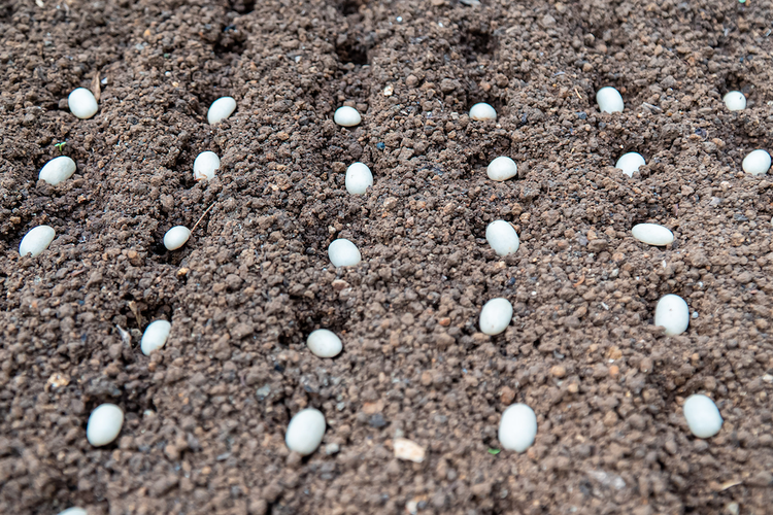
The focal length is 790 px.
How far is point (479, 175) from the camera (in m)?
0.240
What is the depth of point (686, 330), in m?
0.209
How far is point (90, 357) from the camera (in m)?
0.204
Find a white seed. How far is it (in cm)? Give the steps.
Position in the image: (305, 432)
Edge pixels: (296, 451), (315, 410)
Size in the image = sqrt((315 - 296)^2 + (451 - 410)^2) = 45 px
Physical size ≈ 1.1 cm
Depth = focal length * physical size / size in the image = 790 * 1.1 / 45 = 19.3 cm
